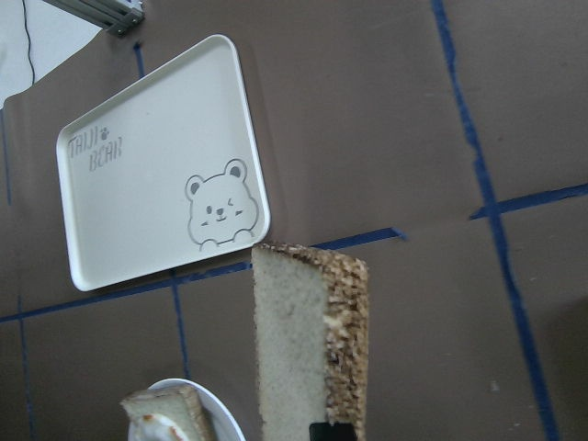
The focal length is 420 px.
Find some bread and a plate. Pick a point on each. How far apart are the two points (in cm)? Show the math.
Bread: at (310, 289), depth ≈ 12.8 cm
Plate: at (162, 179), depth ≈ 58.1 cm
Offset in the image plane ≈ 20.1 cm
Depth offset = 58.1 − 12.8 = 45.3 cm
Distance = √(offset in the image plane² + depth offset²) = √(20.1² + 45.3²) = 49.6 cm
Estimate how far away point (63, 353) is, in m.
0.69
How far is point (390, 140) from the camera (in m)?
0.42
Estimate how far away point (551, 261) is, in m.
0.34
